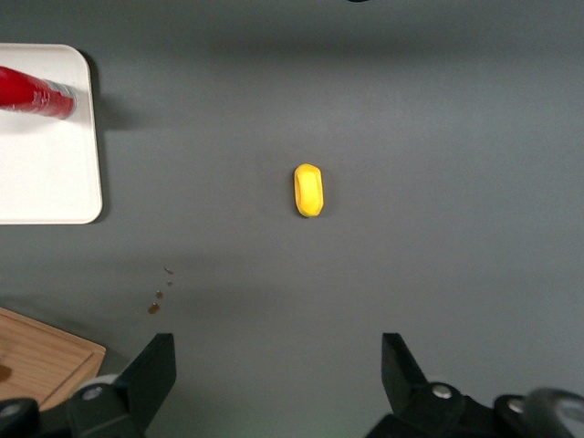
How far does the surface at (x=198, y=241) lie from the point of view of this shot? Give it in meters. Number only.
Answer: 0.583
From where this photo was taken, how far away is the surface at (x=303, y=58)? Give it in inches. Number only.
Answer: 21.3
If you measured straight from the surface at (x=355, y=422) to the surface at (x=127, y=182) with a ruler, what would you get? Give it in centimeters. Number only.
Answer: 59.4
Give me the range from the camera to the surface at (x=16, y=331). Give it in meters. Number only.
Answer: 0.550
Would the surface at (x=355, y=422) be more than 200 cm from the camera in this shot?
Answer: no
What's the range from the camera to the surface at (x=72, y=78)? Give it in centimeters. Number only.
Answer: 52.8
